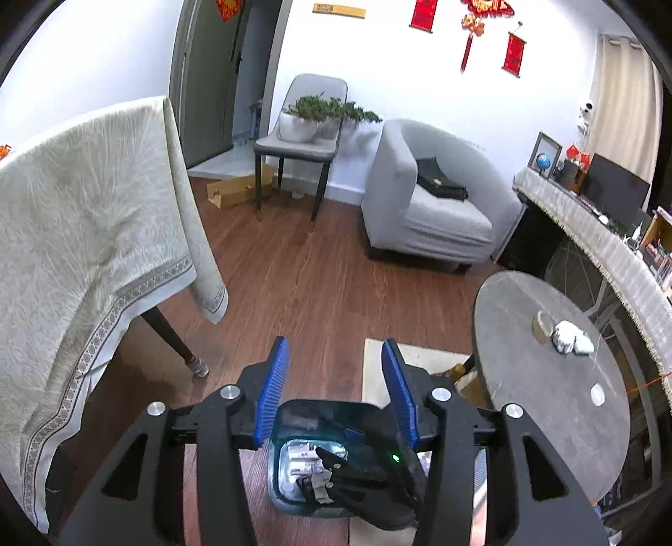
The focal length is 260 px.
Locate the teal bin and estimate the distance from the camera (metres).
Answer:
[313,414], 0.484 metres

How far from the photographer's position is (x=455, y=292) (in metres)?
1.205

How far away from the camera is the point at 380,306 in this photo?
1.040 m

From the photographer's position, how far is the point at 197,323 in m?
0.810

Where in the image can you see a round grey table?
(550, 391)

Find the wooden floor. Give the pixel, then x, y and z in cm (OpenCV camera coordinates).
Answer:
[311,286], at (-9.2, 3.3, 105.6)

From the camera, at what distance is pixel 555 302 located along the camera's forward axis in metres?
0.401

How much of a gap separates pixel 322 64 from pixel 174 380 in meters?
1.720

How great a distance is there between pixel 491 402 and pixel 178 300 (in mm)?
999

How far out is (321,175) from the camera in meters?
1.196

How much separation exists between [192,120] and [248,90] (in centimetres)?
107.0

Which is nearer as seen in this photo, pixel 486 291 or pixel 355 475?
pixel 355 475

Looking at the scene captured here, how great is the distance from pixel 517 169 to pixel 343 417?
6.084ft

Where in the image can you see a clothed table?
[84,235]

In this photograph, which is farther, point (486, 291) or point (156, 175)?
point (486, 291)

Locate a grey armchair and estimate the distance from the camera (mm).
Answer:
[437,202], 1089 mm

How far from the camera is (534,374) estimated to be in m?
0.255

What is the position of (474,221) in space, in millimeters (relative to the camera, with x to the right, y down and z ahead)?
(663, -265, 1068)

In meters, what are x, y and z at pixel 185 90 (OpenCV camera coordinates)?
(-1.153, -1.459, 1.359)

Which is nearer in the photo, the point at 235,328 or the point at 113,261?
the point at 113,261

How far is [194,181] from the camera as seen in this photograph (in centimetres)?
165.3

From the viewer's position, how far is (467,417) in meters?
0.067
